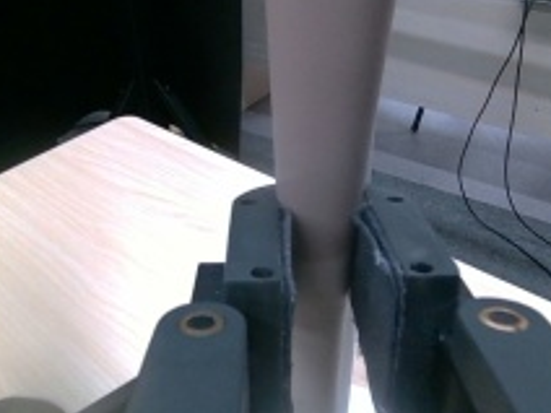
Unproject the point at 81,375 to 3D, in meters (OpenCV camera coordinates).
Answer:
(-0.149, 0.130, 0.434)

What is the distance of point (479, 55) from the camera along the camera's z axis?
1.567 meters

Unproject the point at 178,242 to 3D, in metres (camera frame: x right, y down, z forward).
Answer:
(-0.097, 0.036, 0.561)

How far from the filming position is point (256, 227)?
9.1cm

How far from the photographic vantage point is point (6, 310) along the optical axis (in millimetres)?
493

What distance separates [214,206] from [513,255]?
4.176 ft

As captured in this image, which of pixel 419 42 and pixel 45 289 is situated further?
pixel 419 42

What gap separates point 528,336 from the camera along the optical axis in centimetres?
6.9

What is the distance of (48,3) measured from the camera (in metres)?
1.440

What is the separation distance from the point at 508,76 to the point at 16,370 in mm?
1476

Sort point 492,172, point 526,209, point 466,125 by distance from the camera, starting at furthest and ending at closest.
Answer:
point 466,125 → point 492,172 → point 526,209

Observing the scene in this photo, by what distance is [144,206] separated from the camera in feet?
2.005

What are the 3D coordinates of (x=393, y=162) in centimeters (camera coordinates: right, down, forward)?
(41.8, -15.7, 200.6)

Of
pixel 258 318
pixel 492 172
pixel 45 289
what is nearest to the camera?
pixel 258 318

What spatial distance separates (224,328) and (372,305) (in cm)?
2.8

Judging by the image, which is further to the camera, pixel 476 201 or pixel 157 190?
pixel 476 201

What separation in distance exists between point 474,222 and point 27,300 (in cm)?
150.3

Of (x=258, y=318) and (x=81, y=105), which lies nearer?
(x=258, y=318)

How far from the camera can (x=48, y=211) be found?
609 millimetres

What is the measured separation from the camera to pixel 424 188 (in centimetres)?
190.0

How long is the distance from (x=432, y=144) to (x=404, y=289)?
2088 millimetres

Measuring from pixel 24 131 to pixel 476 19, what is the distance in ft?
4.106

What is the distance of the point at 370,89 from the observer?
8.3 cm
